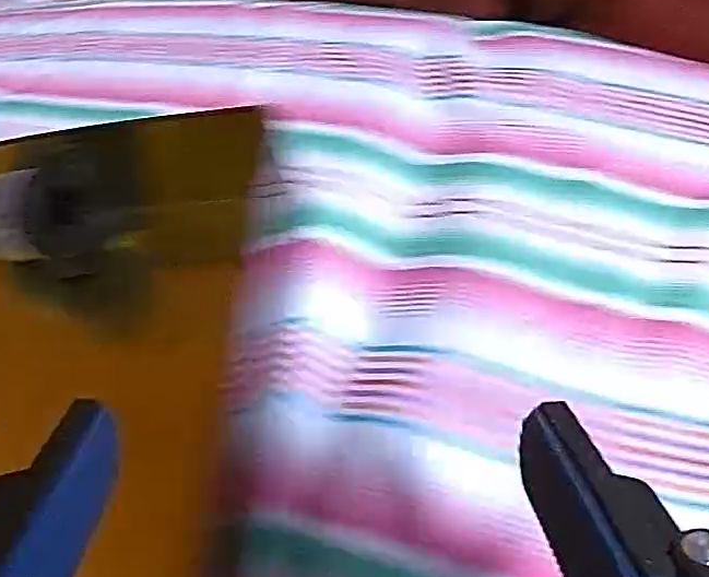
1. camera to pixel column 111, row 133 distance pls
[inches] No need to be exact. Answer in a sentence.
Pixel column 111, row 133 sits 11 inches from the camera.
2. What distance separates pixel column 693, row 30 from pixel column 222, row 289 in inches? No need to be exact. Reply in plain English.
Straight-line distance, pixel column 693, row 30 to pixel column 222, row 289: 11 inches.
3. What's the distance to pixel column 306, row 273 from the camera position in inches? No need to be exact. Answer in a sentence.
Relative to the camera, pixel column 306, row 273 sits at a depth of 11 inches.
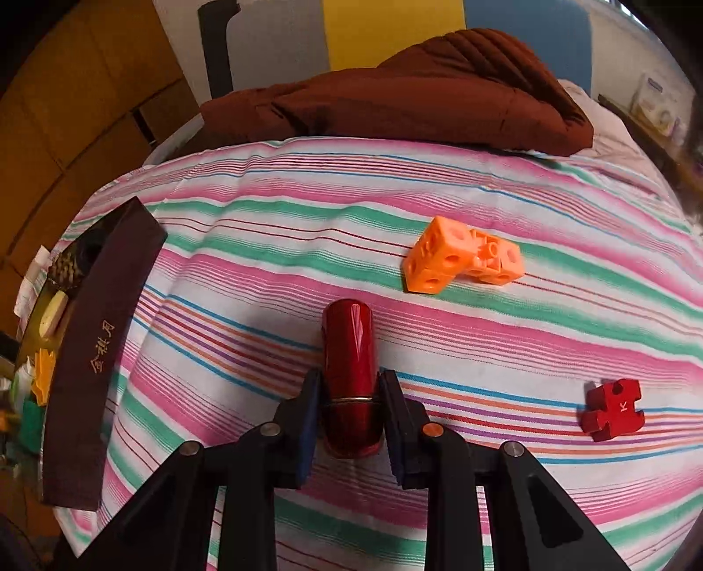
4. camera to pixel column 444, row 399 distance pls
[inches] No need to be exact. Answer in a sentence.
Pixel column 444, row 399 sits 5 inches from the camera.
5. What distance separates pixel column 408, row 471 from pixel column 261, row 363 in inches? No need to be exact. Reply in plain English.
Straight-line distance, pixel column 408, row 471 to pixel column 261, row 363: 4 inches.
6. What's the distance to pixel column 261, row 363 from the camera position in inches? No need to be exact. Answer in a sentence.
Relative to the camera, pixel column 261, row 363 sits at a depth of 5 inches.
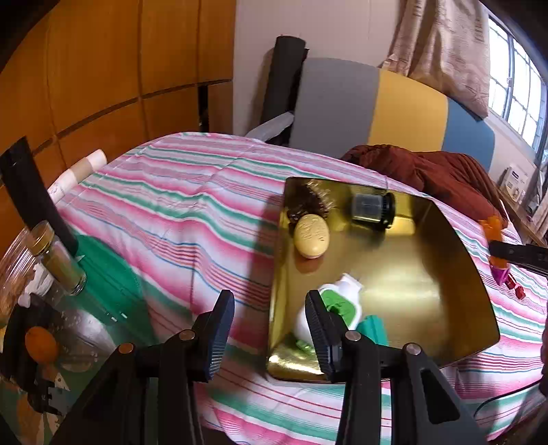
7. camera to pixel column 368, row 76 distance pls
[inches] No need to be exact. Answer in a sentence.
Pixel column 368, row 76 sits 26 inches from the camera.
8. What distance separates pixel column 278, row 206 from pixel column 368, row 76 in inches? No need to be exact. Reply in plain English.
Straight-line distance, pixel column 278, row 206 to pixel column 368, row 76: 35 inches.
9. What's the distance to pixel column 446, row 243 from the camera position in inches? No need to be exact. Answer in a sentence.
Relative to the camera, pixel column 446, row 243 sits at a depth of 10 inches.
